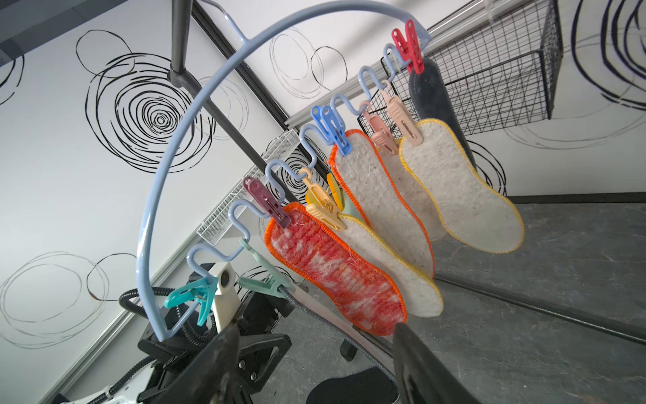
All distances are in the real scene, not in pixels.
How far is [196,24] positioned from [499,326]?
42.42 inches

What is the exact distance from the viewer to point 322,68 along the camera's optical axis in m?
0.631

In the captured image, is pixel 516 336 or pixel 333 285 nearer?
pixel 333 285

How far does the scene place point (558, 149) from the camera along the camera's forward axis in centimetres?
45.6

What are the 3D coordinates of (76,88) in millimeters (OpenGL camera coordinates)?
(-611, 268, -574)

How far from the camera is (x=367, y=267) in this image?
0.239 meters

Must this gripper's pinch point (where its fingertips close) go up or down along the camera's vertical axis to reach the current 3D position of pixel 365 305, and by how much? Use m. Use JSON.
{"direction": "down", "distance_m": 0.058}

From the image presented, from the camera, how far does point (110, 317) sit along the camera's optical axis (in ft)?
1.984

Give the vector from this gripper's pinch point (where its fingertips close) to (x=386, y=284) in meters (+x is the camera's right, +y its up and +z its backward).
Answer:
(0.075, -0.033, -0.149)

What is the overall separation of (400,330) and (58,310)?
2.746 feet

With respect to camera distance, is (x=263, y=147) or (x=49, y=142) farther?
(x=263, y=147)

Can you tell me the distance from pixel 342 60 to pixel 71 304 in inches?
35.16

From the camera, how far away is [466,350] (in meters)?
0.405

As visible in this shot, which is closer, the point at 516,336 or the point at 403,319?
the point at 403,319

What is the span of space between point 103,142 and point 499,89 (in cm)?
94.4

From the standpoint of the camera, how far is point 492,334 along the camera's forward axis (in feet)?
1.304

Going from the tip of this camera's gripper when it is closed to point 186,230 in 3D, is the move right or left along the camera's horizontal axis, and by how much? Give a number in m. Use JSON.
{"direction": "left", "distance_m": 0.407}

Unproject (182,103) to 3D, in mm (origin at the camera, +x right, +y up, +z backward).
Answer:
(-418, 284, -704)

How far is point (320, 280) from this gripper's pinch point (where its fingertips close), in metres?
0.146

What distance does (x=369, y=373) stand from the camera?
0.483 meters

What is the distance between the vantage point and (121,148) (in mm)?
621

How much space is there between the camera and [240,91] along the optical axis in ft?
2.630

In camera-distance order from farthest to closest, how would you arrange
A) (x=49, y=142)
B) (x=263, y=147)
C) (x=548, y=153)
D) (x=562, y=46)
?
(x=263, y=147) > (x=49, y=142) > (x=548, y=153) > (x=562, y=46)

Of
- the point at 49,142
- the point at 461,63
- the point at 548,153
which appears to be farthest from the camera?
the point at 49,142

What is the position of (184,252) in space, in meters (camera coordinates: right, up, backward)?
(-0.400, -0.144, -0.683)

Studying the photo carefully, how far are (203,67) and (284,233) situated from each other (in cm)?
76.1

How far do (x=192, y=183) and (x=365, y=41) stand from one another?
2.017ft
